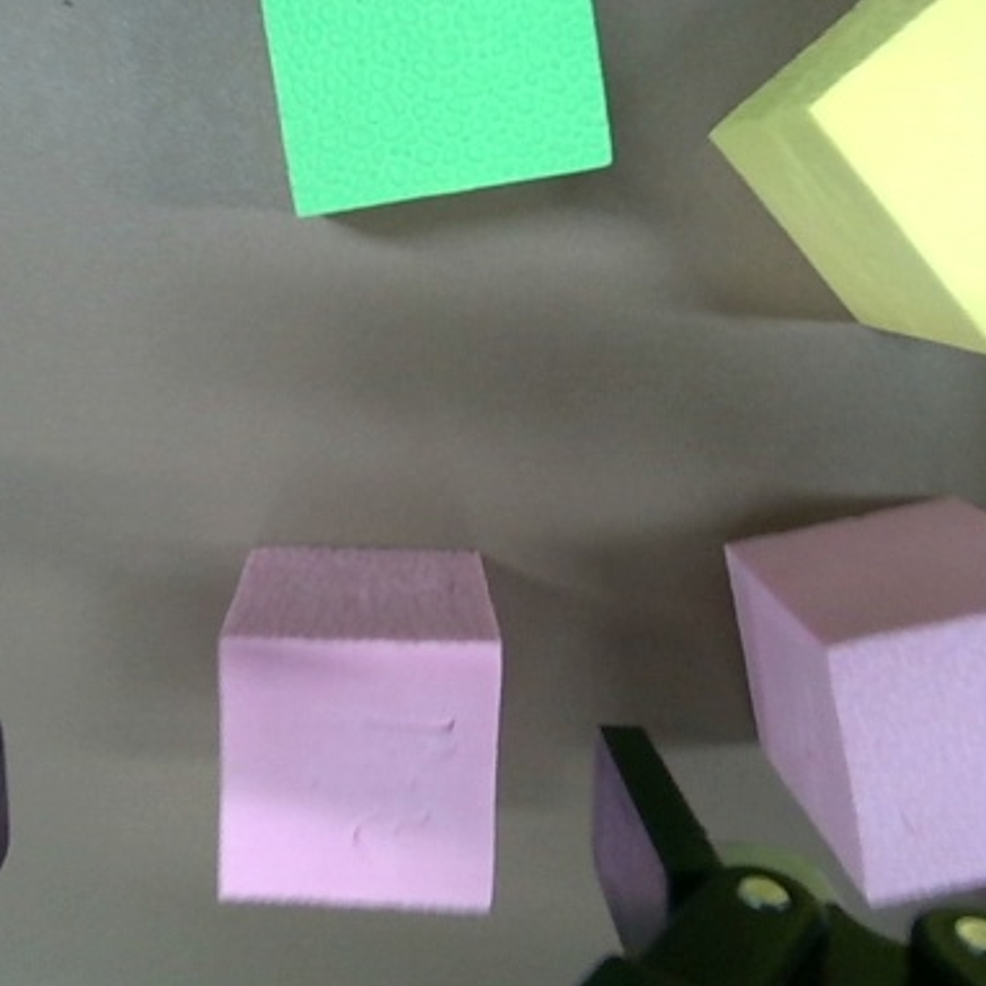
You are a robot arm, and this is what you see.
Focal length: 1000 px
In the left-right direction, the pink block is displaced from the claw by 0.01 m to the right.
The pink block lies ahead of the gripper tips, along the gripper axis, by 0.04 m.
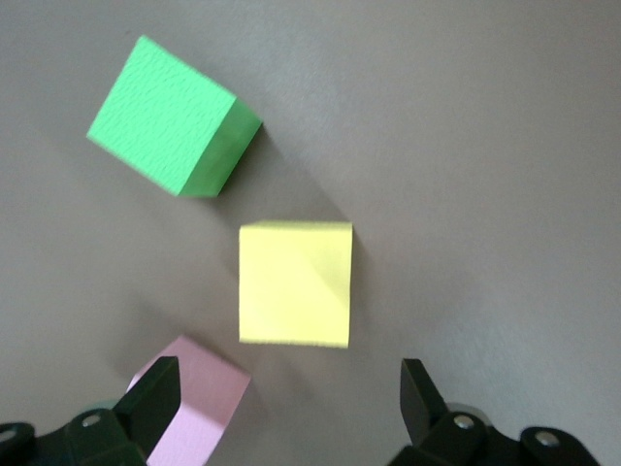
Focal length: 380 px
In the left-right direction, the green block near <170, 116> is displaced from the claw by 0.06 m to the left.
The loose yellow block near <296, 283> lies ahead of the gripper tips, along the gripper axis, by 0.04 m.
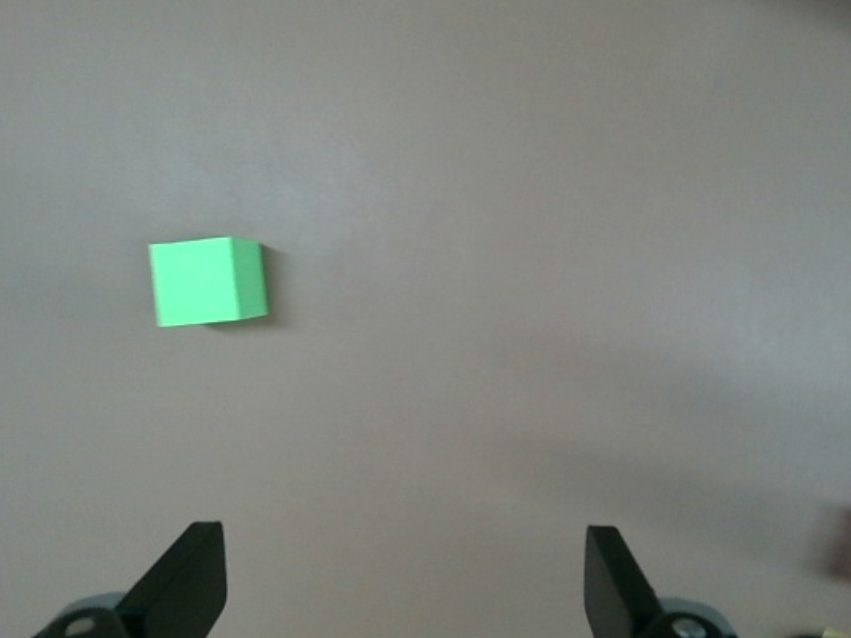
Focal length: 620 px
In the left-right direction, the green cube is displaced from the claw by 0.16 m to the left.
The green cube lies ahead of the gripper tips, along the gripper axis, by 0.29 m.
